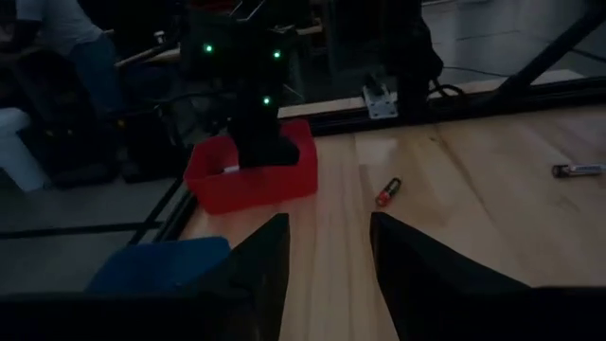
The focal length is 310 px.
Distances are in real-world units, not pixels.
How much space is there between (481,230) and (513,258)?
0.139 feet

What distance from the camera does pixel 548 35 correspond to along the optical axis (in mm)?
3361

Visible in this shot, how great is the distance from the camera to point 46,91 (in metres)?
2.715

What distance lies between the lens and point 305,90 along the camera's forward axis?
9.912 ft

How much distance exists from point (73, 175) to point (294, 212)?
2767 mm

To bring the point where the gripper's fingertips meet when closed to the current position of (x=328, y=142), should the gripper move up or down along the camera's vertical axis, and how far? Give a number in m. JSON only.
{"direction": "up", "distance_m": 0.076}

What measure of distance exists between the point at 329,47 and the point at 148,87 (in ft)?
5.350

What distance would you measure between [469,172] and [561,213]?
0.373 feet

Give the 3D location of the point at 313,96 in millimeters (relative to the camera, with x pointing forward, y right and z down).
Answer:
(2863, 82, -719)

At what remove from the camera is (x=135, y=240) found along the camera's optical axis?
71.39 inches

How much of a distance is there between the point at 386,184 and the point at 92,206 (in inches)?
96.45

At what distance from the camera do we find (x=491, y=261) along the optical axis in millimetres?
299

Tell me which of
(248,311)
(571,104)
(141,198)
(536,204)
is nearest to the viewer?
(248,311)

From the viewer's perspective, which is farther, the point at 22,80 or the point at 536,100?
the point at 22,80

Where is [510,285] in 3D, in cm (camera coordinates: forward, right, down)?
(5.9, 4.0, 2.2)

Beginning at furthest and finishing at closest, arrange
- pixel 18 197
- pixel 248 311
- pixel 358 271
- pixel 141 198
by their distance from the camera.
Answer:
pixel 18 197, pixel 141 198, pixel 358 271, pixel 248 311

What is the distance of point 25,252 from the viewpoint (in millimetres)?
1884

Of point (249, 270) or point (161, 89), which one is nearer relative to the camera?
point (249, 270)

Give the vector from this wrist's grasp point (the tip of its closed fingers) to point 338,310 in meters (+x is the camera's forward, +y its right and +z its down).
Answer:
(0.176, 0.021, 0.109)

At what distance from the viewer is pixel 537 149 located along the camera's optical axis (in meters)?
0.443

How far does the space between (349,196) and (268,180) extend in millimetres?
114

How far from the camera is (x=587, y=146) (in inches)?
16.84

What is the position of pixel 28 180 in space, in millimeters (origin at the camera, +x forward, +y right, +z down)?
(2515, -2290, 60)

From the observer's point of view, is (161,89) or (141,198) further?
(161,89)

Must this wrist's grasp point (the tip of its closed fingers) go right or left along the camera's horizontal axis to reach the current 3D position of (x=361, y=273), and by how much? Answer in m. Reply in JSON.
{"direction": "right", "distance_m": 0.048}

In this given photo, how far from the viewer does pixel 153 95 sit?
2610 millimetres

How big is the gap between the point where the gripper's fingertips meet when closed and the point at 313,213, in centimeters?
30.0
